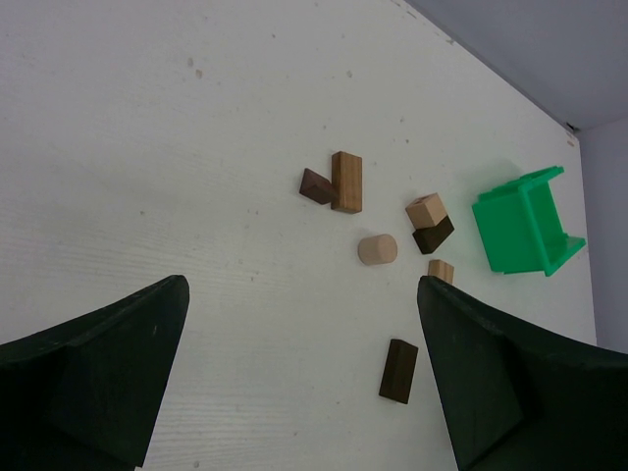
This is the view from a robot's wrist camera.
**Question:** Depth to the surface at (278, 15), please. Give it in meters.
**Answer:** 0.385 m

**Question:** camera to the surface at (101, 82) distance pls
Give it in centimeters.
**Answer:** 27.7 cm

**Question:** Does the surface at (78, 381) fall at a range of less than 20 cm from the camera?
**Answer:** yes

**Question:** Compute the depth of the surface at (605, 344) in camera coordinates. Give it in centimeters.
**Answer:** 71.5 cm

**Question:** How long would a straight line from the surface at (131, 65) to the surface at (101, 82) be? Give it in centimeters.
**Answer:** 2.9 cm

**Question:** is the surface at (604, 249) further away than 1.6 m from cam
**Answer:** no

